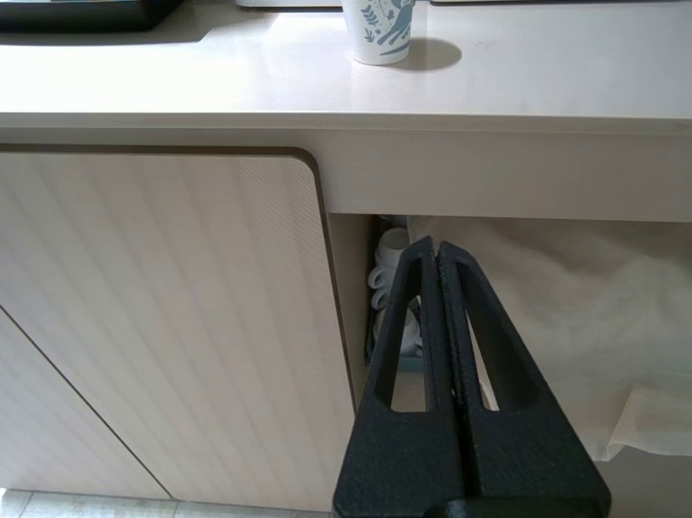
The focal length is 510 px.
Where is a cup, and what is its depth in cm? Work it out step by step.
Pixel: (375, 42)
Opposite edges: (347, 27), (410, 27)
Apparent size = 410 − 347 = 63 px
Physical size ≈ 5.5 cm
Distance from the camera = focal length × physical size / apparent size = 510 × 5.5 / 63 = 44.5 cm
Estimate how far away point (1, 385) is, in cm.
75.6
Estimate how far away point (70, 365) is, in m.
0.70
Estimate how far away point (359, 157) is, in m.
0.44
